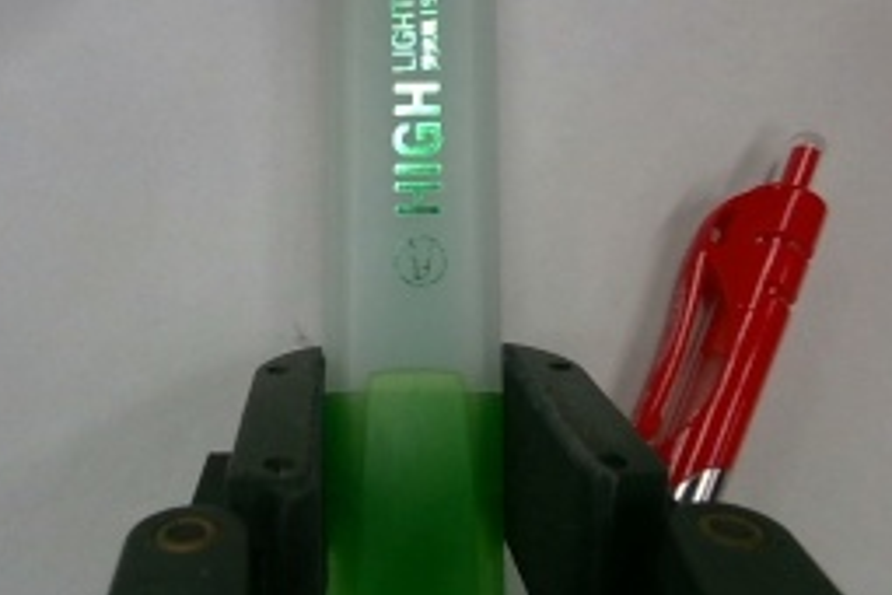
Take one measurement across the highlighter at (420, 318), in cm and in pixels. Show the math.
Actual size ≈ 2.0 cm
Edges: (327, 318), (494, 318)
Size in the image = 494 - 327 = 167 px
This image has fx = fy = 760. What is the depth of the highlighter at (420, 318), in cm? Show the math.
Distance = focal length × actual size / size in the image = 760 × 2.0 / 167 = 9.1 cm
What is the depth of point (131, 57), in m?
0.120
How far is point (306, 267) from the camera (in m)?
0.117
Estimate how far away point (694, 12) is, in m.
0.126
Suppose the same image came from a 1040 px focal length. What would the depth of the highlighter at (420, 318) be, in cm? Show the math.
Distance = focal length × actual size / size in the image = 1040 × 2.0 / 167 = 12.5 cm
